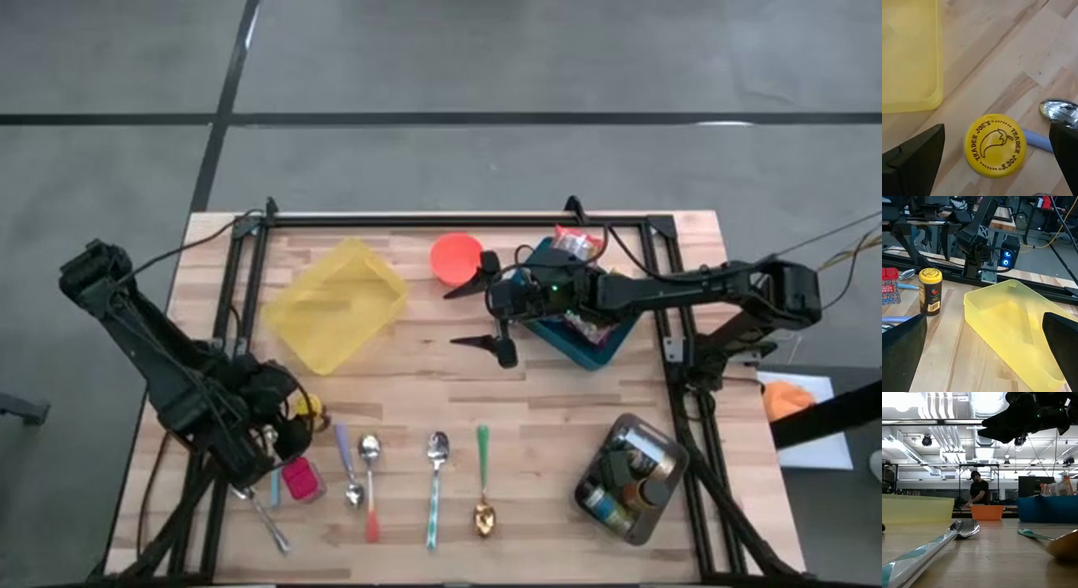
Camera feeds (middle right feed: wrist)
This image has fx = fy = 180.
Q1. Looking at the image, how far left or right of the fingertips is the red tin near (x=882, y=287)? Use a full sentence.
A1. For the fingers to line up with the red tin near (x=882, y=287), the hand should shift 21.8 centimeters left.

Q2. Approach-axis distance from fingertips to the red tin near (x=882, y=287), please. Use a full sentence.
A2. The forward distance from the fingertips along the gripper's axis to the red tin near (x=882, y=287) is 28.9 centimeters.

